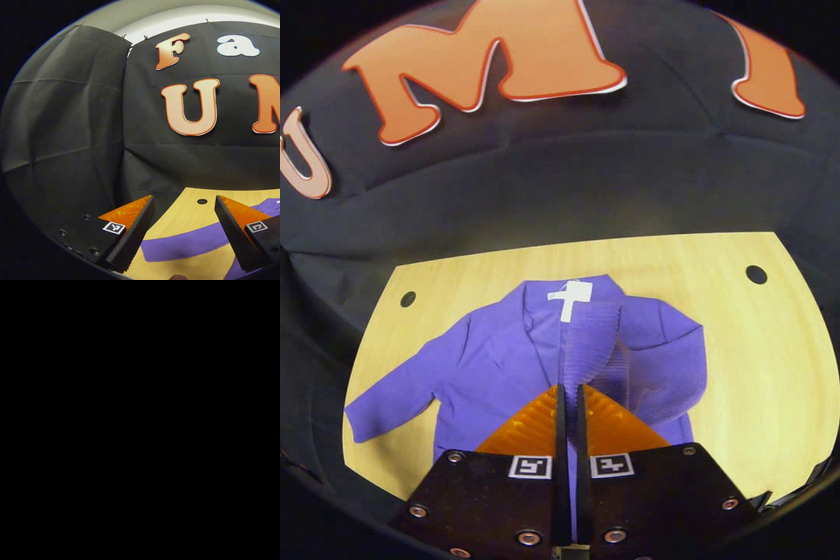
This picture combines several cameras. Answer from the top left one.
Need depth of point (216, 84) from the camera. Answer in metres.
About 0.493 m.
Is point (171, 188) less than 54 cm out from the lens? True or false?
False.
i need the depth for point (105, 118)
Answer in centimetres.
About 83.3 cm.
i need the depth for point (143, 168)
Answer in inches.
About 37.4 in.
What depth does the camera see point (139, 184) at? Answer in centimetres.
About 92.4 cm.
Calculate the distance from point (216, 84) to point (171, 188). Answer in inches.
About 32.6 in.
